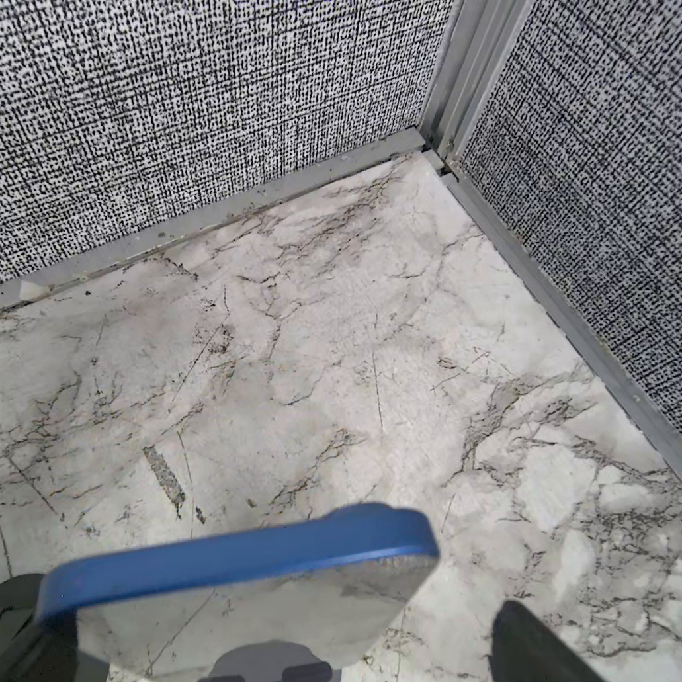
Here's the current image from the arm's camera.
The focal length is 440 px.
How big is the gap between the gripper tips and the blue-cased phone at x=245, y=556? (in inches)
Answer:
approximately 1.3 inches
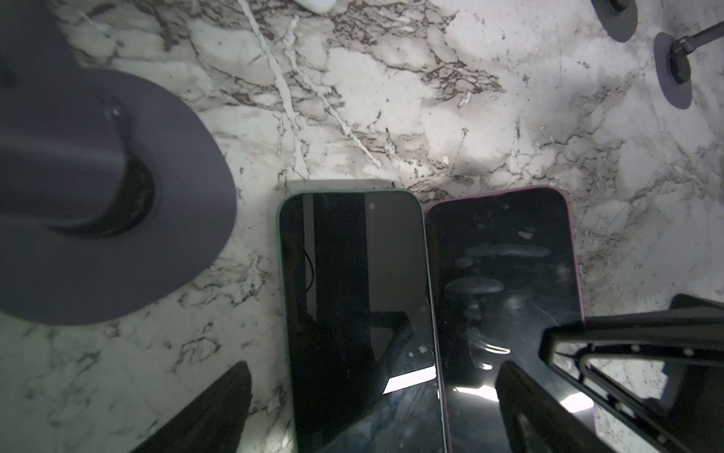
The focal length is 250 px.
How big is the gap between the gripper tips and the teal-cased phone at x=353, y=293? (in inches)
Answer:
approximately 1.3 inches
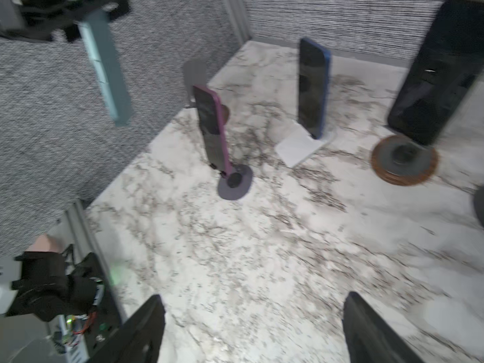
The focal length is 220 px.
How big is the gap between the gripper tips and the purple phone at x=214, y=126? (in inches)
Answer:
approximately 11.8 inches
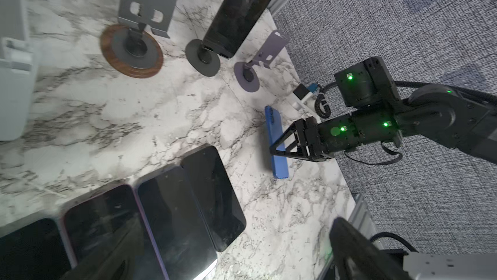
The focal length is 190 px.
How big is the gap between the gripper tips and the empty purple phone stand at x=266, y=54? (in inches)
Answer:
approximately 16.1 inches
